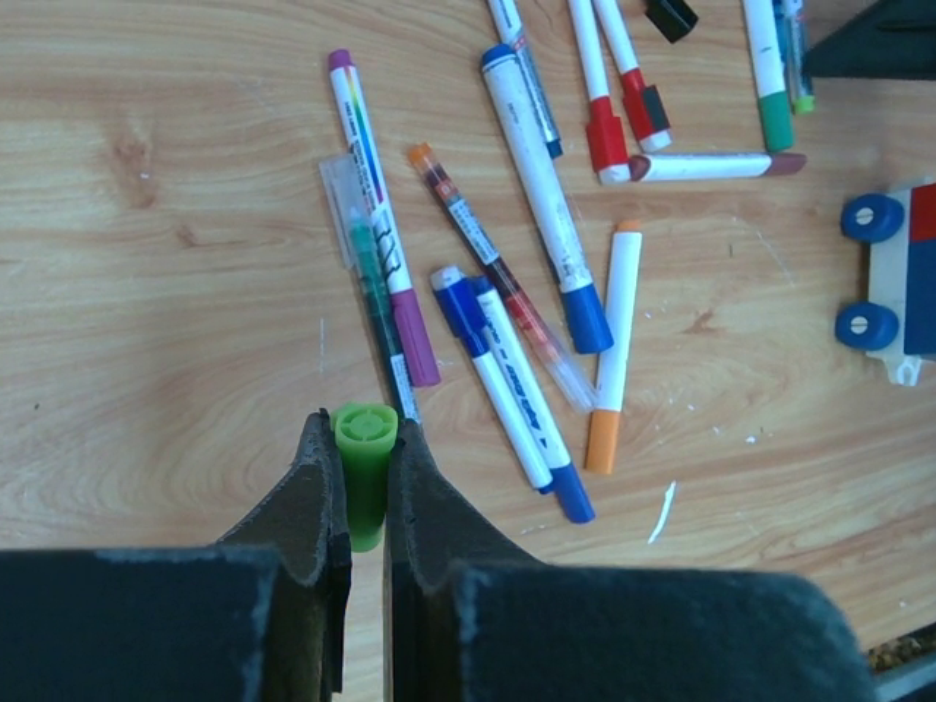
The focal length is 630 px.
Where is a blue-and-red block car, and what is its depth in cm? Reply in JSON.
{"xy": [914, 325], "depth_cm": 34.2}
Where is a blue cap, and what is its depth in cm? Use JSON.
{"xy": [582, 307], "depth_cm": 28.7}
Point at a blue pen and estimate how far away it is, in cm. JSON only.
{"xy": [500, 335], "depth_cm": 27.4}
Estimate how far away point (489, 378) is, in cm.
27.4
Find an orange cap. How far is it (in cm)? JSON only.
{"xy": [604, 420], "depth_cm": 29.5}
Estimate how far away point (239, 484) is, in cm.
24.2
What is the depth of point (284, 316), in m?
0.250
